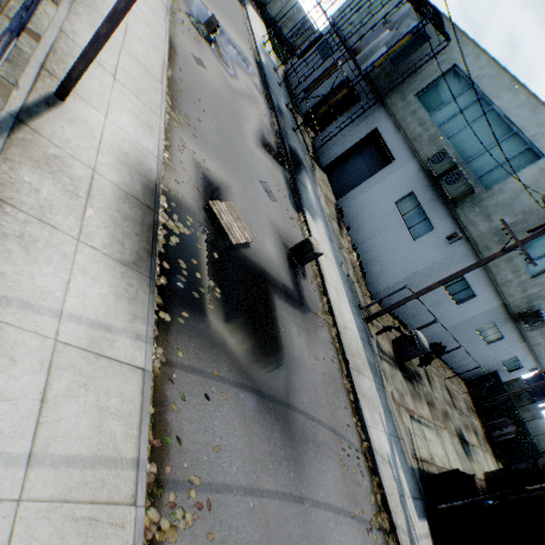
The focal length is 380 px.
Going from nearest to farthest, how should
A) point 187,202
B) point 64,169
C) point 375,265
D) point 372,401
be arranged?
point 64,169, point 187,202, point 372,401, point 375,265

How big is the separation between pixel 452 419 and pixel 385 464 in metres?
11.7

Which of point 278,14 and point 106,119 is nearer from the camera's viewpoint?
point 106,119

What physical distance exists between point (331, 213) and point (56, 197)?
55.4ft

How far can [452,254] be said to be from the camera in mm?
17212

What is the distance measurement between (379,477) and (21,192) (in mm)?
10396

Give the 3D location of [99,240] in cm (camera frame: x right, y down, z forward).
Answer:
(-287, -50, 628)

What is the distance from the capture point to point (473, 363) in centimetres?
2660

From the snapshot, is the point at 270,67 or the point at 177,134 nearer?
the point at 177,134

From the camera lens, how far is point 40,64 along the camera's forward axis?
24.8 ft

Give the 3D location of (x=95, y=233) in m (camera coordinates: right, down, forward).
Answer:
(-2.93, -0.62, 6.30)

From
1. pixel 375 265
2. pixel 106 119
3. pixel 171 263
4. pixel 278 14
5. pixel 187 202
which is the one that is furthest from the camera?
pixel 278 14

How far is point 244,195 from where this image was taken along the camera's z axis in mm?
12988

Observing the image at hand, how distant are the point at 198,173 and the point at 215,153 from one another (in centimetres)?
209

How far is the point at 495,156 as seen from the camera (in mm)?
18072

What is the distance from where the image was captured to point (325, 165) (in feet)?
84.3

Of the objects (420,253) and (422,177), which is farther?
(422,177)

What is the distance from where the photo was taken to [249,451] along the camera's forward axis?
6.70m

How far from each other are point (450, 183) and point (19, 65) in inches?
648

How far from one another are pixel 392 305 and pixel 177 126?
34.3ft

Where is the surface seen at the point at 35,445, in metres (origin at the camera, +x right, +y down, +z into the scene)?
(-2.57, 1.88, 3.85)

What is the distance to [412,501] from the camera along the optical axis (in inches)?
420

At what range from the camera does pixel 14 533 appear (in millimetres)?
3301
